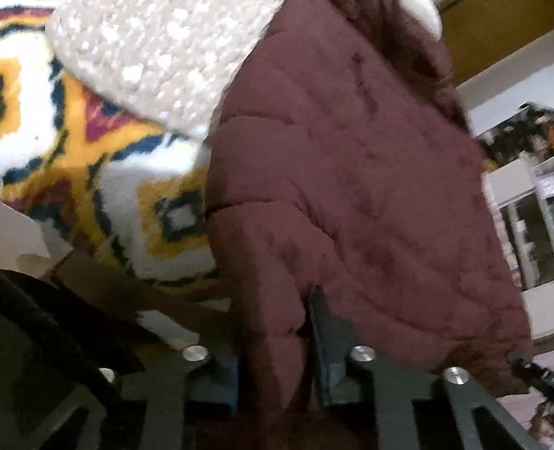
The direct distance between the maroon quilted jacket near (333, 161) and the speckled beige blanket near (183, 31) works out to 137 mm.
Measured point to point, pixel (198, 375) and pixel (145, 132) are 116 mm apart.
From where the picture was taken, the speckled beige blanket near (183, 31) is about 174 mm away.
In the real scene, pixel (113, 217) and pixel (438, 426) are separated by 149 mm, point to point.
